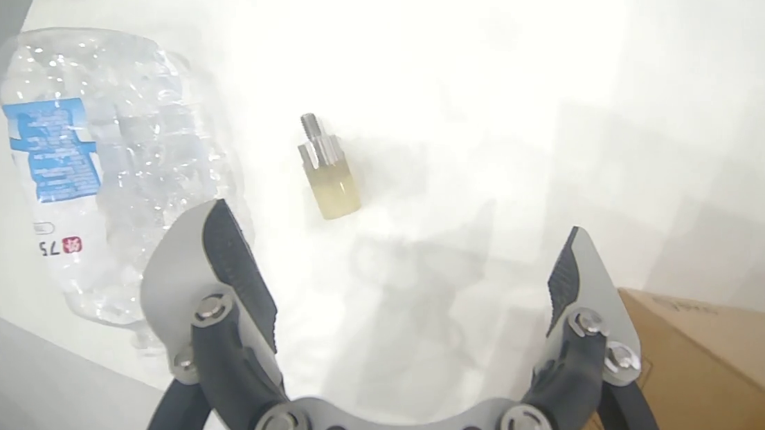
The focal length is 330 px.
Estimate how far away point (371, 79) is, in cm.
20.0
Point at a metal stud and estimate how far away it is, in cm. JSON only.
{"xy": [328, 178], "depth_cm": 19.5}
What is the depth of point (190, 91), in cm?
18.1
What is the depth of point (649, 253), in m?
0.260
